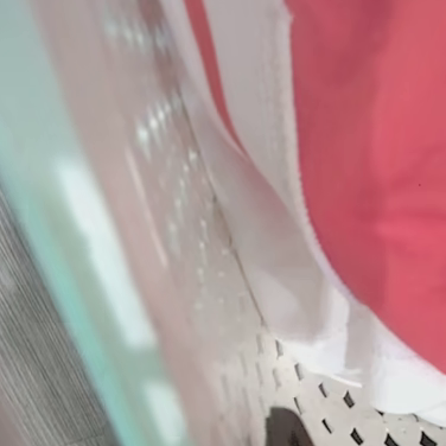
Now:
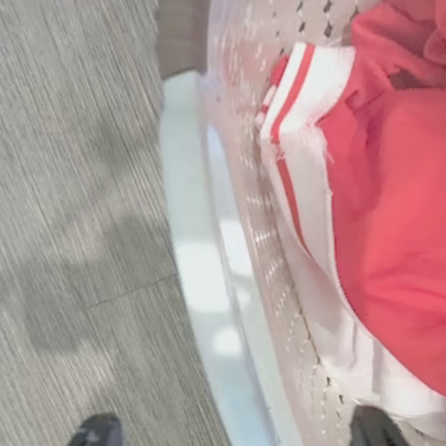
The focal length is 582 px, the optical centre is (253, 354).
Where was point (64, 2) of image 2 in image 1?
out of view
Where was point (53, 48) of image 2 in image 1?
out of view
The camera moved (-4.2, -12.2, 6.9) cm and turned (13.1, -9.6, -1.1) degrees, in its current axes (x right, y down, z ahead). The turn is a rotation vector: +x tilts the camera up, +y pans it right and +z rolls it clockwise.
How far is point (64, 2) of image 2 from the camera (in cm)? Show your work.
Same point in image 1: out of view, so can't triangulate
Depth: about 26.6 cm
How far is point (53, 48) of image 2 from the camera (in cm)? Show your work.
Same point in image 1: out of view, so can't triangulate
Depth: about 27.1 cm
